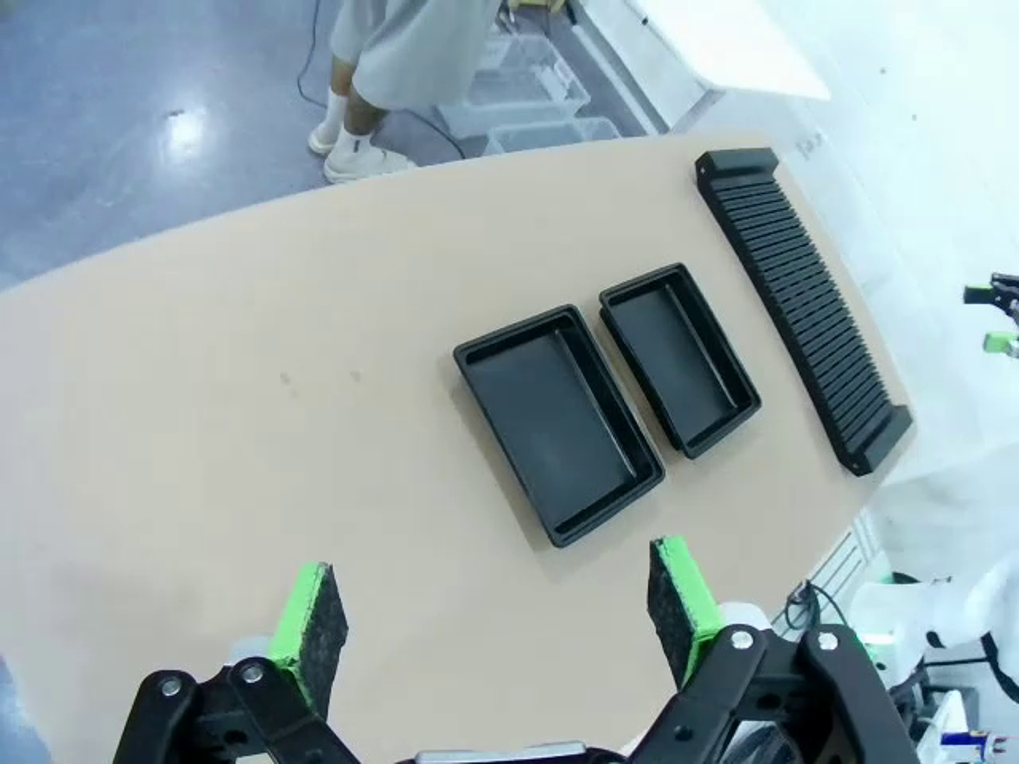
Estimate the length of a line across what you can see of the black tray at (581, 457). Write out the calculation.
Real size ≈ 18.8 cm
Edges: (512, 327), (612, 515)
Apparent size = sqrt((612 - 512)^2 + (515 - 327)^2) = 213 px
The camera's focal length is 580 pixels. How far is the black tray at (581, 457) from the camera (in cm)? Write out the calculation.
Distance = focal length * real size / apparent size = 580 * 18.8 / 213 = 51.2 cm
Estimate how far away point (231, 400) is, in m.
0.416
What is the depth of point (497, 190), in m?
0.586
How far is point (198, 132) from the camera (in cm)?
141.3
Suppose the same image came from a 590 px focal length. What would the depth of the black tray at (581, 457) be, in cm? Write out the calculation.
Distance = focal length * real size / apparent size = 590 * 18.8 / 213 = 52.1 cm
